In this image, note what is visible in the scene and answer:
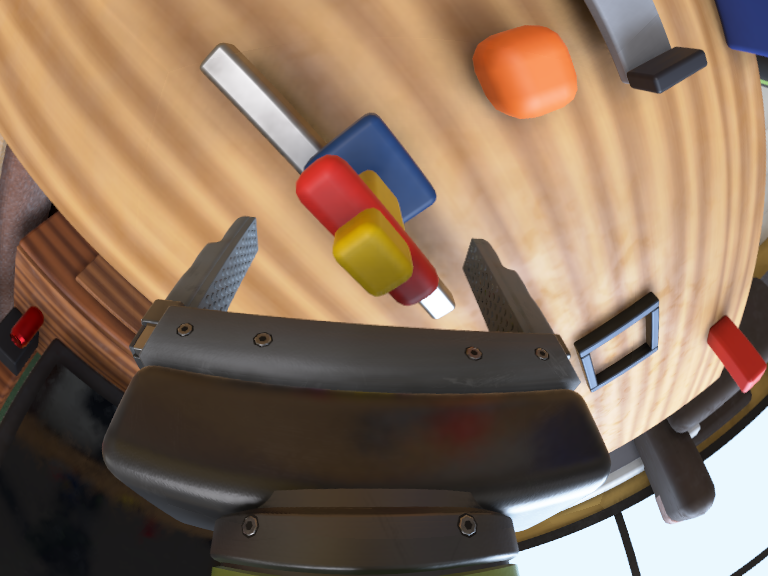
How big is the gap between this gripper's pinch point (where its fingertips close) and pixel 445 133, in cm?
9.4

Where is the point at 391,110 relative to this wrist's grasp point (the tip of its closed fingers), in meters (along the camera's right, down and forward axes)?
(0.015, -0.086, 0.015)

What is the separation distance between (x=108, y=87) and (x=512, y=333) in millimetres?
292

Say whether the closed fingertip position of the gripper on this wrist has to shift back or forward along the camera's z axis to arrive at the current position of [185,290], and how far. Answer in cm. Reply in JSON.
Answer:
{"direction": "back", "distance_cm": 6.6}

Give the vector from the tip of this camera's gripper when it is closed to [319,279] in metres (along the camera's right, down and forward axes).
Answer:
(-0.041, 0.017, 0.087)

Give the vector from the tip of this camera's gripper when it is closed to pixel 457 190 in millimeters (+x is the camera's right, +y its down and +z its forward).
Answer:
(61, -44, 48)

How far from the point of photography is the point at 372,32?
14.6 cm

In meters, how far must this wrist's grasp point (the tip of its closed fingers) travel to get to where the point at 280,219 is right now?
0.088

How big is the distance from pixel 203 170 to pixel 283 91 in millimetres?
79

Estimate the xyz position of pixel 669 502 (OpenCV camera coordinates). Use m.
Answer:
(1.143, 0.859, 0.698)

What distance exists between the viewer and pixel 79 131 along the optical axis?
151 mm

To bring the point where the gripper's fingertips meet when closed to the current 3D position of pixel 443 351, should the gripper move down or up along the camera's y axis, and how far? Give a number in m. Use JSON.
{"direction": "down", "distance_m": 0.039}

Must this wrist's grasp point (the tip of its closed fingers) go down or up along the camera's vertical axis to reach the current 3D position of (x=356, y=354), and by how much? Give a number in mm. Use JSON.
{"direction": "down", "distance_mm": 38}

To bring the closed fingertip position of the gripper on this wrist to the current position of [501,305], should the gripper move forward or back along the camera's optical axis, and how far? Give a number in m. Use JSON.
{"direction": "back", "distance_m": 0.038}

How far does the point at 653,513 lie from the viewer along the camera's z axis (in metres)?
0.922

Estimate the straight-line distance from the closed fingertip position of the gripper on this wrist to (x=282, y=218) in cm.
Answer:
8.7

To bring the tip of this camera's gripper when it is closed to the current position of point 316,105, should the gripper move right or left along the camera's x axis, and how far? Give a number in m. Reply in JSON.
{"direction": "left", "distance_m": 0.031}

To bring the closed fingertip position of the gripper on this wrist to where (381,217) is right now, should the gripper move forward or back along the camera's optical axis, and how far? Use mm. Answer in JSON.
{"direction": "back", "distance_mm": 72}

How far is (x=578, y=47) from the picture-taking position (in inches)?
5.69

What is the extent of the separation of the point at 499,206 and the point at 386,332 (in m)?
0.178
